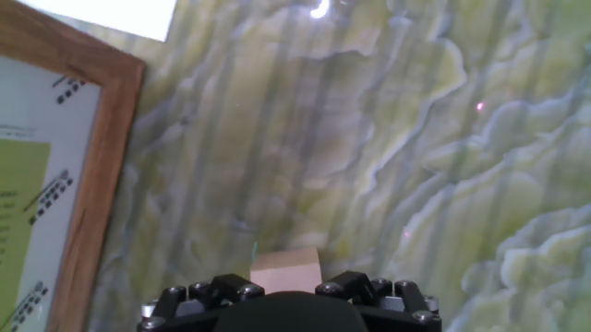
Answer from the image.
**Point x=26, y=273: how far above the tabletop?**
6.0 cm

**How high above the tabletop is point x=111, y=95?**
2.4 cm

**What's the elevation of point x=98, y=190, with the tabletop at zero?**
2.0 cm

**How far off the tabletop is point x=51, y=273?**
3.8 cm

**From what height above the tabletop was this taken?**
33.3 cm

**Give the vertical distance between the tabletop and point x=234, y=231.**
0.0 cm

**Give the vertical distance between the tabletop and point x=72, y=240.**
2.8 cm

